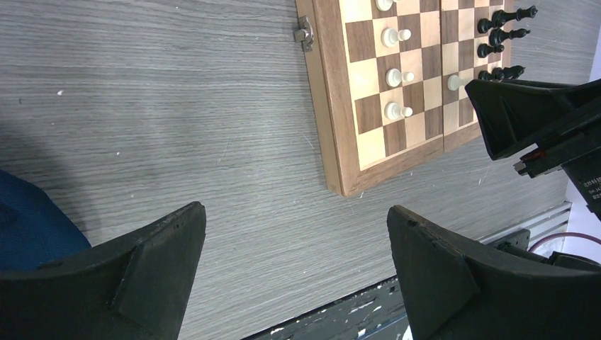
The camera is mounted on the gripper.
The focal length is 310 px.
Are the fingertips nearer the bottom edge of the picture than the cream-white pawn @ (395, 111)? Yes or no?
yes
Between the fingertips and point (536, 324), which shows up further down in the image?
point (536, 324)
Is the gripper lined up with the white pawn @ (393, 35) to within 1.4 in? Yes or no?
no
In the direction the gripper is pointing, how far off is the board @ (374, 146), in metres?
about 0.118 m
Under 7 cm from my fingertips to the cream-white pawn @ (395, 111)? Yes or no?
no
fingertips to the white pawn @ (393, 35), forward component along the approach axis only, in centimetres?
about 16.9 cm
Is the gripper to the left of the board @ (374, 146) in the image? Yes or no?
yes
